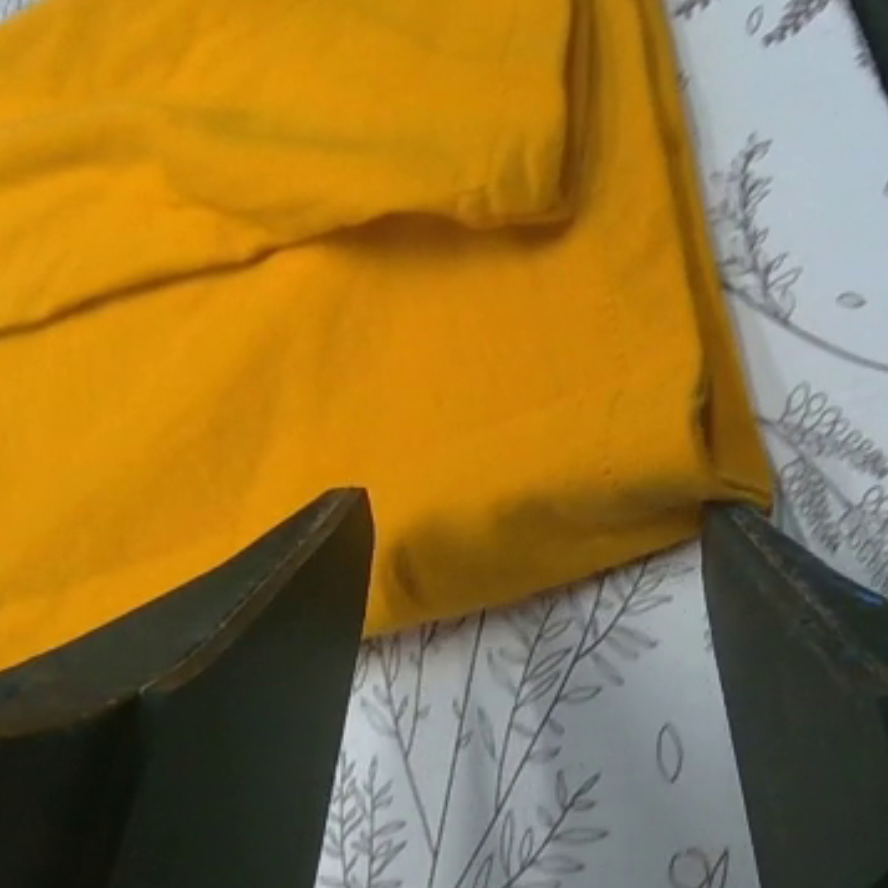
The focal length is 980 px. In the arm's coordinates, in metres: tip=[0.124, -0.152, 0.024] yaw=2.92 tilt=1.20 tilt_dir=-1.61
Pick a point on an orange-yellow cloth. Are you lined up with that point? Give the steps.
Orange-yellow cloth: at (307, 202)
Going straight down, the gripper lands at: (548, 518)
Error right in the picture: about -0.049 m
Error up in the picture: about 0.064 m
Picture right, in the arm's axes = (cos(yaw), sin(yaw)) = (cos(2.92), sin(2.92)) = (-0.976, 0.220)
Picture up, in the arm's axes = (-sin(yaw), cos(yaw)) = (-0.220, -0.976)
Move = error right * picture right + error up * picture up = -0.049 * (-0.976, 0.220) + 0.064 * (-0.220, -0.976) = (0.034, -0.073) m
New position = tip + move = (0.124, -0.152) + (0.034, -0.073) = (0.158, -0.225) m
Length of the move = sqrt(0.034^2 + (-0.073)^2) = 0.081 m
Lined up (within 0.02 m)? 0.081 >= 0.02, so no
